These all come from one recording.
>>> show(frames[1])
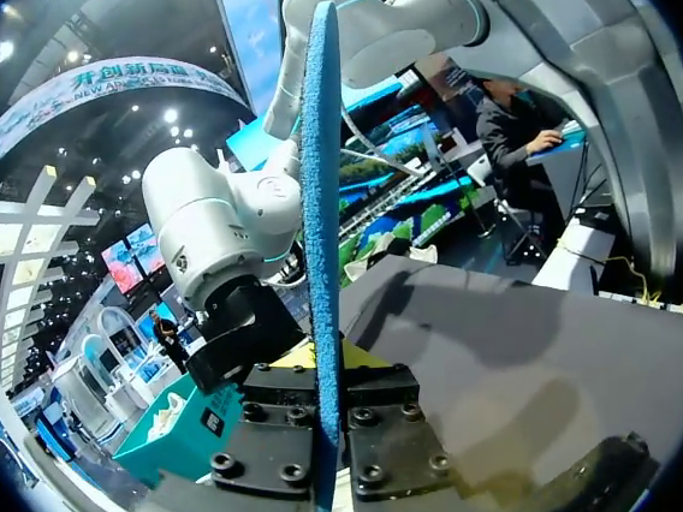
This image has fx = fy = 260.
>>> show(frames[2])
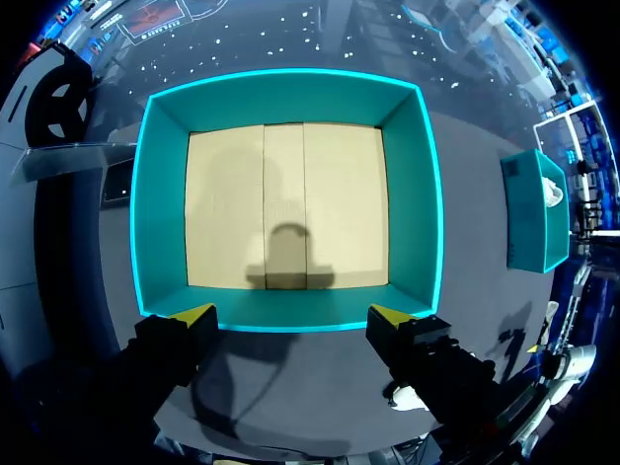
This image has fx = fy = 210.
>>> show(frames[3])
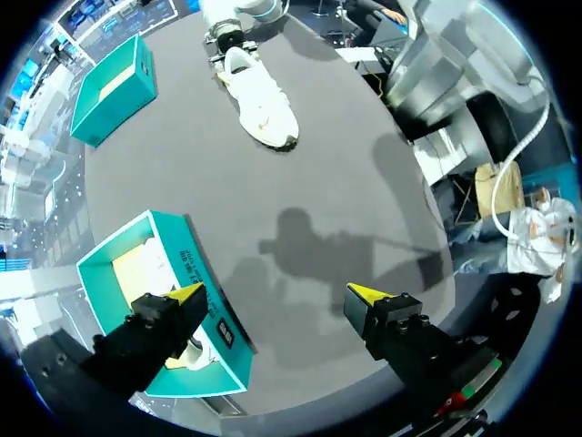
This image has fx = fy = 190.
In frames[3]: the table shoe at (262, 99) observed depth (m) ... 0.34
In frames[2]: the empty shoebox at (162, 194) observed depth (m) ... 0.25
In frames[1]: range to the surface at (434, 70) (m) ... 3.90
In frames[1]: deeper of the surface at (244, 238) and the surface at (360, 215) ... surface at (360, 215)
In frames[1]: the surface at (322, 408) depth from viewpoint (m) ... 0.07
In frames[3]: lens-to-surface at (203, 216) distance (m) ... 0.40
